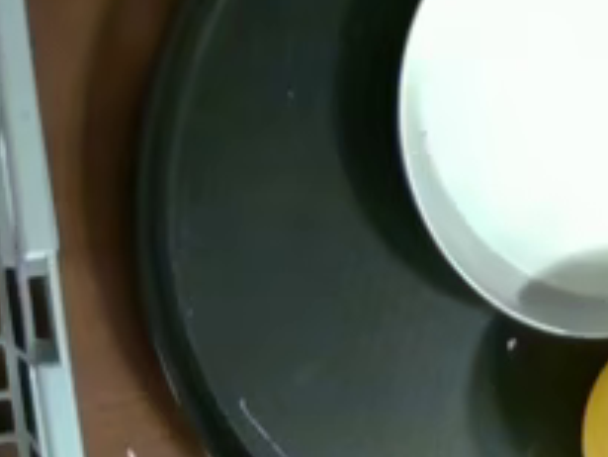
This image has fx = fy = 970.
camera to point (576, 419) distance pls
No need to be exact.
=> I'd say 43 cm.
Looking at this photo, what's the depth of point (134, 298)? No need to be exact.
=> About 37 cm from the camera.
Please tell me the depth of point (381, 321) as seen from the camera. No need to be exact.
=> It's about 40 cm away.
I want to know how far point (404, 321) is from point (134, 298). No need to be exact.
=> They're about 11 cm apart.
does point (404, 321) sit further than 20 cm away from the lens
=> yes
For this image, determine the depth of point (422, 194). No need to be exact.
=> Roughly 39 cm from the viewpoint.
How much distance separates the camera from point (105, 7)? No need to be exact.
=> 38 cm.
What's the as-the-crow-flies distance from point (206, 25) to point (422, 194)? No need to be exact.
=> About 11 cm apart.
